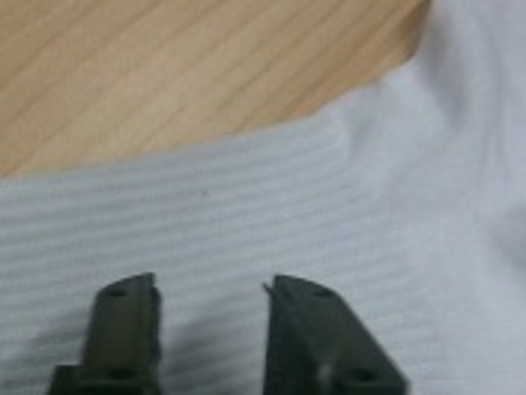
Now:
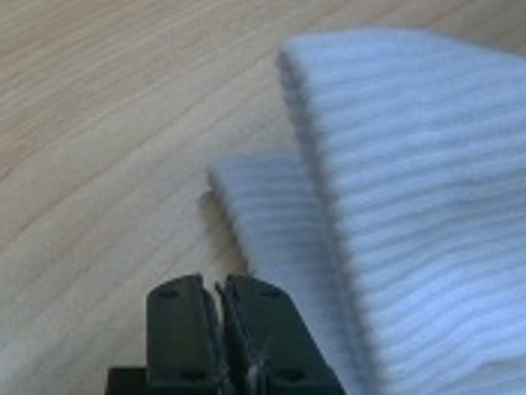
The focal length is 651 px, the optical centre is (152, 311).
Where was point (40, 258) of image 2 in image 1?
out of view
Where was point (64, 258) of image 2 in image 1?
out of view
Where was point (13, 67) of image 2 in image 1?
out of view
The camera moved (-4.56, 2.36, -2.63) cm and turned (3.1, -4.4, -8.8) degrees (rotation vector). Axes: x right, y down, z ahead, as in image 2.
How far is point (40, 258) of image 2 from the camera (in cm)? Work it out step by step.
In image 1: out of view, so can't triangulate
Depth by eye ≈ 14.4 cm
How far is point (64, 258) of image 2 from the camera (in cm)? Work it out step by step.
In image 1: out of view, so can't triangulate
Depth by eye ≈ 14.5 cm
